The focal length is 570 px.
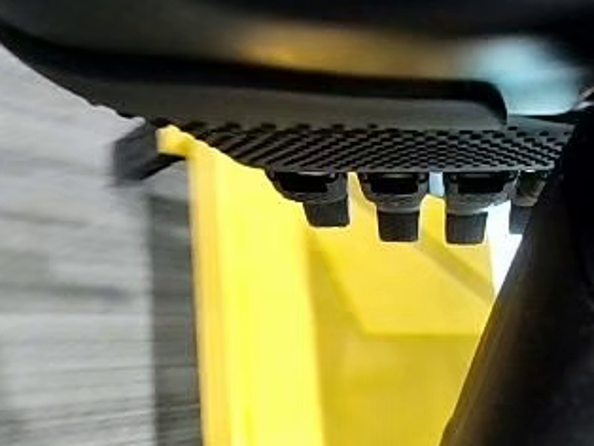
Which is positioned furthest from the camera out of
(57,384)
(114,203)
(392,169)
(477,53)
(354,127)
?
(114,203)

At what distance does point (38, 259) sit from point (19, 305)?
0.149ft

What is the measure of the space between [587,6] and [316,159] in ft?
0.180

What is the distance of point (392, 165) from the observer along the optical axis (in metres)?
0.101

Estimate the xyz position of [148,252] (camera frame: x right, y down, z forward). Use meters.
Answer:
(-0.154, 0.034, 0.678)

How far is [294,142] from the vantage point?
0.282ft

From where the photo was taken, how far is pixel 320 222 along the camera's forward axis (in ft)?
0.564

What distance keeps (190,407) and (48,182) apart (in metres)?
0.267

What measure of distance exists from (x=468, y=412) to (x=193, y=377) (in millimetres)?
633

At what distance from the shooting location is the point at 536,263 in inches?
2.29

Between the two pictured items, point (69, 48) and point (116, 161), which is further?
point (116, 161)

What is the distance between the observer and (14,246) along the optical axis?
60.8cm

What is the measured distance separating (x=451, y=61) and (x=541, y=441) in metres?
0.041

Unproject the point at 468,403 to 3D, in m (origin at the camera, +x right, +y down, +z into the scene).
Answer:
(0.020, 0.022, 0.066)

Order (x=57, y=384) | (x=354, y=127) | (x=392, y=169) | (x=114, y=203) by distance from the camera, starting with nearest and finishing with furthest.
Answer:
1. (x=354, y=127)
2. (x=392, y=169)
3. (x=57, y=384)
4. (x=114, y=203)

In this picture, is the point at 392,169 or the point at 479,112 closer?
the point at 479,112

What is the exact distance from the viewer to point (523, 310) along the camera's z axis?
2.31 inches

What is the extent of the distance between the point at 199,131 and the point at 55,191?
601 mm

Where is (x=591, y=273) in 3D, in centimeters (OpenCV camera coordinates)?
(2.9, 0.5, 5.2)

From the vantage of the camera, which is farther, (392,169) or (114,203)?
(114,203)

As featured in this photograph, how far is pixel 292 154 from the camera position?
3.63 inches

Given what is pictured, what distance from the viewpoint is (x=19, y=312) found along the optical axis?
59.6cm

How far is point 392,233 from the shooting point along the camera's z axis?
0.582ft
